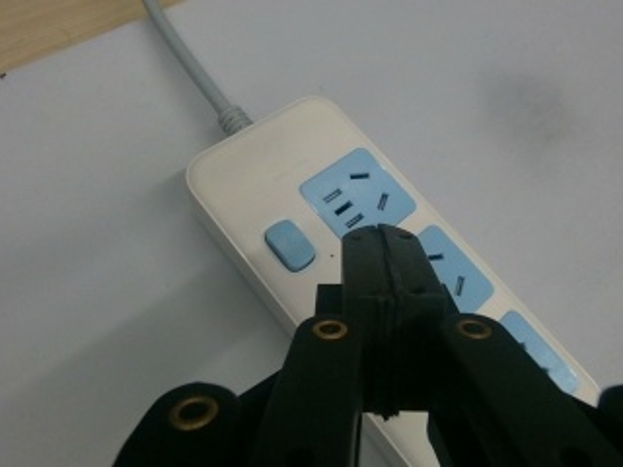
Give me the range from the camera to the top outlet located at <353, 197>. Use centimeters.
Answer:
about 15.8 centimeters
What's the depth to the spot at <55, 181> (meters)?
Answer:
about 0.181 meters
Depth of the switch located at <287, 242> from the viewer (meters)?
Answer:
about 0.148 meters
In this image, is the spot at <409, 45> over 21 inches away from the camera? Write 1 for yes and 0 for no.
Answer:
0
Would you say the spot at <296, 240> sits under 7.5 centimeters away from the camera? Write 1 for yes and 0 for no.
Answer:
0
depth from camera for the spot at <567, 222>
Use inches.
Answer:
about 7.9 inches
